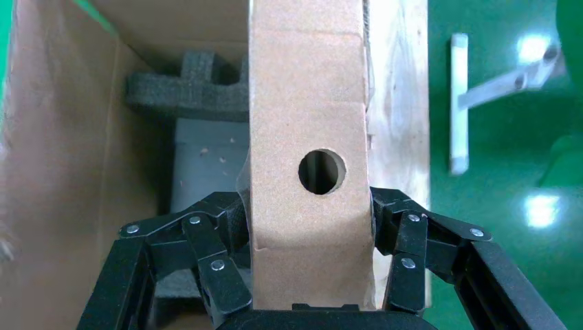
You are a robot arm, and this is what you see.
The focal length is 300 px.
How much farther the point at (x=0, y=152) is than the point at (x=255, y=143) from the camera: 131 mm.
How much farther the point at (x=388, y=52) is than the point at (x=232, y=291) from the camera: 794 mm.
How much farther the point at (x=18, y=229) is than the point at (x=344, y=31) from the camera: 143 mm.
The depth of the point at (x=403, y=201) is 129 mm.
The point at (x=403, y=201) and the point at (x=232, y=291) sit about 83 mm from each other.
